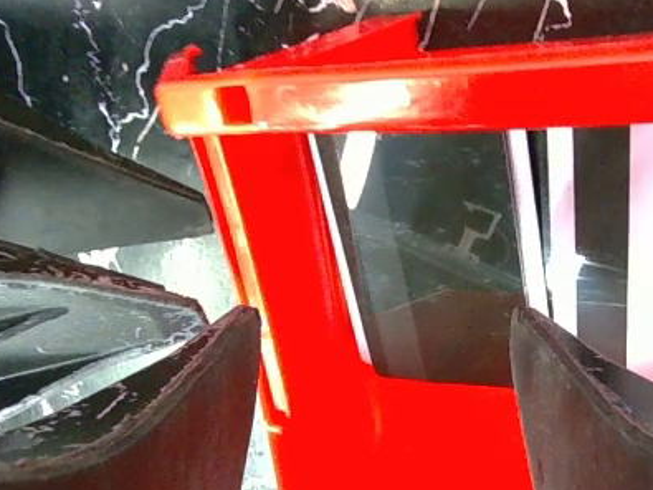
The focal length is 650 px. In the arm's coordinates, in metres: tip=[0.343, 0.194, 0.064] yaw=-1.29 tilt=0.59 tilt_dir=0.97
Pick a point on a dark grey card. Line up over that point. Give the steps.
Dark grey card: at (430, 252)
Spot straight below the gripper: (450, 247)
Offset right in the image ~ -0.006 m
Offset up in the image ~ -0.002 m
Image right, in the arm's axes = (cos(yaw), sin(yaw)) = (cos(-1.29), sin(-1.29)) = (0.277, -0.961)
Image up, in the arm's axes = (-sin(yaw), cos(yaw)) = (0.961, 0.277)
Move = offset right * image right + offset up * image up = -0.006 * (0.277, -0.961) + (-0.002) * (0.961, 0.277) = (-0.004, 0.005) m
Target = tip + move = (0.343, 0.194) + (-0.004, 0.005) = (0.339, 0.199) m
Distance to move = sqrt((-0.004)**2 + 0.005**2) = 0.006 m
Already lined up (within 0.02 m)? 0.006 < 0.02, so yes
